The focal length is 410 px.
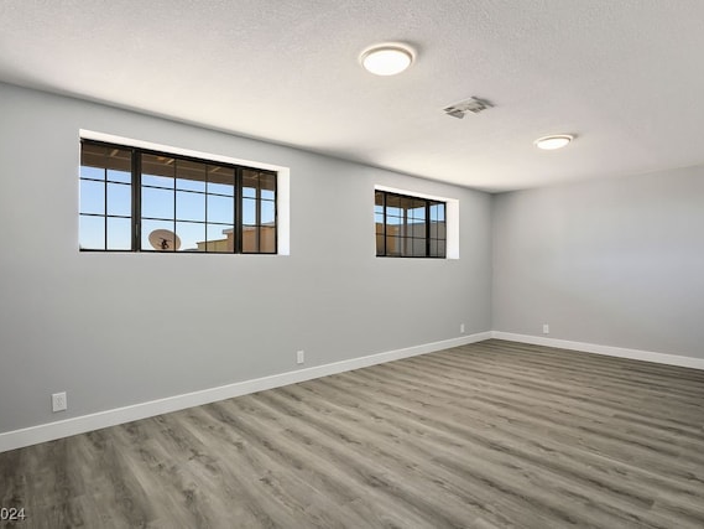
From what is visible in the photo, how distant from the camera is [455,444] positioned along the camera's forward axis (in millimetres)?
2837

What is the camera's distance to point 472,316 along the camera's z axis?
6.62m

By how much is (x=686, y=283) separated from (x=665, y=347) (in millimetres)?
855

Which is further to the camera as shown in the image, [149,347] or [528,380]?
[528,380]

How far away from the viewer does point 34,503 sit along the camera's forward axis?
6.99 feet

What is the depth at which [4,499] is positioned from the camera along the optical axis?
2.16 meters

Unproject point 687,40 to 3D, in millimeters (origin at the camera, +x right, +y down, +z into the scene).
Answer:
(1818, -1214, 2240)

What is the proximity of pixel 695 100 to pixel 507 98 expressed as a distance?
1.39 m

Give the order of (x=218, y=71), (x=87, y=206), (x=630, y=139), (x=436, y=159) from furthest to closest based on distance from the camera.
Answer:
1. (x=436, y=159)
2. (x=630, y=139)
3. (x=87, y=206)
4. (x=218, y=71)

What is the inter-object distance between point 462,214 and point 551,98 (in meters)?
3.45

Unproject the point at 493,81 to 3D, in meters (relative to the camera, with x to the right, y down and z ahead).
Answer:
(0.95, -1.23, 2.77)

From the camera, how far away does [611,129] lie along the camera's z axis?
369 cm

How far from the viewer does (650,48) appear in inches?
91.5

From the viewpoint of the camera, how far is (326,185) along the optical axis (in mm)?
4640

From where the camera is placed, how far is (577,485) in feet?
7.54

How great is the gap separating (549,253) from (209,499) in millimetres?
5819

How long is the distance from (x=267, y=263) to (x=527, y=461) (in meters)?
2.79

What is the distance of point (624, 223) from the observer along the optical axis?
5.61 m

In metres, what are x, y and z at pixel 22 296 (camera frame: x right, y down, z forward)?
(-2.26, 0.22, 2.83)

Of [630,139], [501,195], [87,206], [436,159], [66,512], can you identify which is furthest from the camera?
[501,195]

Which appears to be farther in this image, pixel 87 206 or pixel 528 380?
pixel 528 380

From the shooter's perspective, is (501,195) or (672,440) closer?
(672,440)

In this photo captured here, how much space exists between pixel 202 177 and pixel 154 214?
598mm
